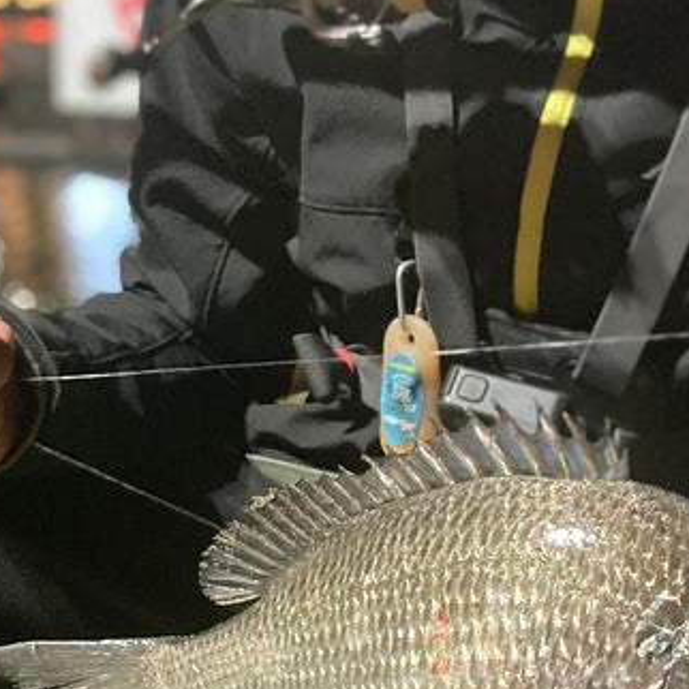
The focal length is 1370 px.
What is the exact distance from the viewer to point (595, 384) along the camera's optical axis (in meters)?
0.98

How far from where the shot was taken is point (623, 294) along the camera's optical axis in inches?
39.1

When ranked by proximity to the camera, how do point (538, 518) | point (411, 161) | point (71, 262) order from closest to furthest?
point (538, 518) < point (411, 161) < point (71, 262)

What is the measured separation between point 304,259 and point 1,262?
1055 millimetres

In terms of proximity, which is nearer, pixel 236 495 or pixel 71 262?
pixel 236 495

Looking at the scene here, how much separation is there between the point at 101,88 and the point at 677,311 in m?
0.96

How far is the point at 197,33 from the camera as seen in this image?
1.12 metres

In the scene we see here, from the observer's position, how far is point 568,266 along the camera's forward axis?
1.03 metres

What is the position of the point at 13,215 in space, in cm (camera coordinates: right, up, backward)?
(-50, 19, -206)

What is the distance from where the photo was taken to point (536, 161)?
40.5 inches

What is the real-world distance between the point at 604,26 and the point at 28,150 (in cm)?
124

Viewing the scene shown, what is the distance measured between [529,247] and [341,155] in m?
0.16

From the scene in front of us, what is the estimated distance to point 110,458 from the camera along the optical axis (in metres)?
1.07

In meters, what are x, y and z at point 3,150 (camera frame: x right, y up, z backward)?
(-0.53, 0.30, -2.14)

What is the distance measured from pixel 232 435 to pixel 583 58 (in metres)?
0.38

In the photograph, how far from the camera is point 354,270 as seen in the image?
100 cm

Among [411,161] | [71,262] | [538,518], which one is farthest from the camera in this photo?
[71,262]

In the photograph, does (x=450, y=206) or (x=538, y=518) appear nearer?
(x=538, y=518)

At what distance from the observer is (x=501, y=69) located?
999mm

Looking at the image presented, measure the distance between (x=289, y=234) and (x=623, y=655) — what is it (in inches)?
17.5

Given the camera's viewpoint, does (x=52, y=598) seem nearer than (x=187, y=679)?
No

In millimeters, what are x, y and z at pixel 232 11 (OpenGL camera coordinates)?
(-88, 257, -1087)

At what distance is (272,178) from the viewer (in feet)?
3.60
